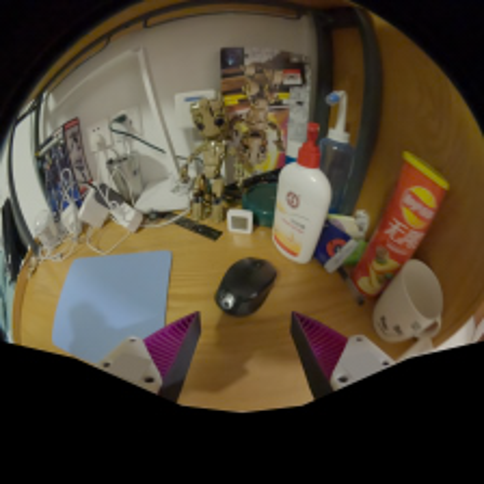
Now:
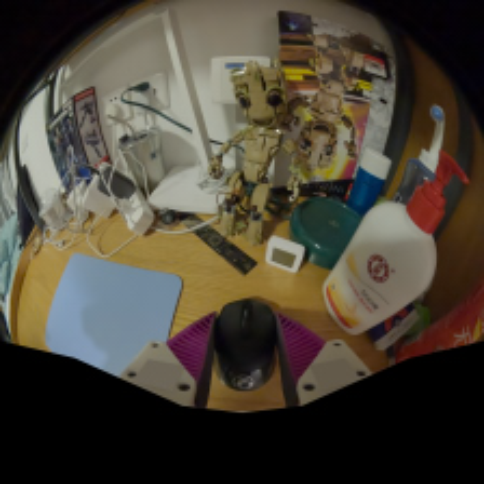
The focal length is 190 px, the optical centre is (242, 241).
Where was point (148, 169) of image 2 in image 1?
[131, 184]
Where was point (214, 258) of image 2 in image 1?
[192, 235]
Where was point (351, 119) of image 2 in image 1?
[275, 124]
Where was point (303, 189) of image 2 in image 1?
[248, 181]
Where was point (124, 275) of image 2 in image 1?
[124, 260]
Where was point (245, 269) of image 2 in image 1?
[214, 236]
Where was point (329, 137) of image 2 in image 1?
[261, 140]
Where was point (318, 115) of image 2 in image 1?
[251, 126]
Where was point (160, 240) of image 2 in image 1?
[149, 233]
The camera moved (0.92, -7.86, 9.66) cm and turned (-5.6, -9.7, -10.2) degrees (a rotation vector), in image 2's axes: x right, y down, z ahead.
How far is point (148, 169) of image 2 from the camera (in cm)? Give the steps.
In image 1: (131, 184)
Lens distortion: too large to triangulate
Estimated depth ≈ 30.5 cm
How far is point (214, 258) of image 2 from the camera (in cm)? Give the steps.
In image 1: (192, 235)
Lens distortion: small
Corrected for the turn = (192, 235) rotated by (5.6, 9.7, 10.2) degrees = (228, 211)
Parallax in y = 211 - 258 = -47 px
Pixels from centre = 211 - 241 = -30 px
Depth = (focal length · move down - pixels from centre · move ahead) / parallax = (190 · (-7.86) - (-30) · 9.66) / (-47) = (-1493.4 - (-289.8)) / (-47) = -1203.6 / (-47) = 25.6 cm
